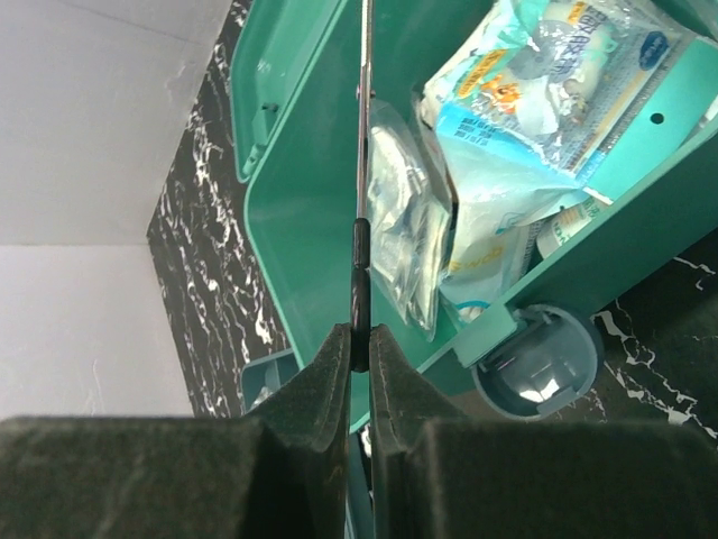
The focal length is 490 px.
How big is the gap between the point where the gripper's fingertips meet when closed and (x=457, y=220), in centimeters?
11.1

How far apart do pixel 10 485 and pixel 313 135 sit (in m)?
0.258

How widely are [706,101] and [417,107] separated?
12.6 cm

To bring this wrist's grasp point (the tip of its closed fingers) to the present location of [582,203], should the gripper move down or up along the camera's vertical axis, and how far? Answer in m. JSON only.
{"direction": "up", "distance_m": 0.048}

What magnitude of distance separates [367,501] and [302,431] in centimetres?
36.7

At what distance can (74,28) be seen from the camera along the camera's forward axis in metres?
0.547

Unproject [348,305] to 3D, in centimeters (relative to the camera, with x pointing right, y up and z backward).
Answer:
(-0.6, -2.2, -29.2)

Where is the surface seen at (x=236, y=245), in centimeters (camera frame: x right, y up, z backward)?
(-14.7, 2.9, -58.8)

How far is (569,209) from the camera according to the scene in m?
0.210

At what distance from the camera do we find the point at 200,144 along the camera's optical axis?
66.6cm

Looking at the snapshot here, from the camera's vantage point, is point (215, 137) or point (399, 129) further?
point (215, 137)

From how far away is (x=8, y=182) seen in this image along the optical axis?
0.669 m

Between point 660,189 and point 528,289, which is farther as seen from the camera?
point 528,289

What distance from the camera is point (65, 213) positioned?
0.753 metres

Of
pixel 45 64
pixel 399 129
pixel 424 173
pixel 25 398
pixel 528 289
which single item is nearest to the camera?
pixel 528 289

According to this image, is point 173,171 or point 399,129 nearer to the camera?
point 399,129

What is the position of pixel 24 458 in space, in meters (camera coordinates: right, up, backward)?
(-0.022, -0.013, -0.033)

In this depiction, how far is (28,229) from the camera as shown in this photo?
74.8 centimetres

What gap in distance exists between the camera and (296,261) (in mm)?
293

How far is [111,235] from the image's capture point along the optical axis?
0.831 m

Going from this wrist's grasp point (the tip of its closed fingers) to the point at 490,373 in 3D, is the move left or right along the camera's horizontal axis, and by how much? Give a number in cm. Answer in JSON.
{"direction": "right", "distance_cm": 4.9}

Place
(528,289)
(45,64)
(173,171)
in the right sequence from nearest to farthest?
(528,289)
(45,64)
(173,171)

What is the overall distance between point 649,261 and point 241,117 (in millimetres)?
285

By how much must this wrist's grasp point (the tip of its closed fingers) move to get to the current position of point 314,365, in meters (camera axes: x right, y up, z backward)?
(-0.011, -0.001, 0.039)

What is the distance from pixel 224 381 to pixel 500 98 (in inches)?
20.78

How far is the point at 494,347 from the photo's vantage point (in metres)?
0.161

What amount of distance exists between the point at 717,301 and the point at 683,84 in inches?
3.83
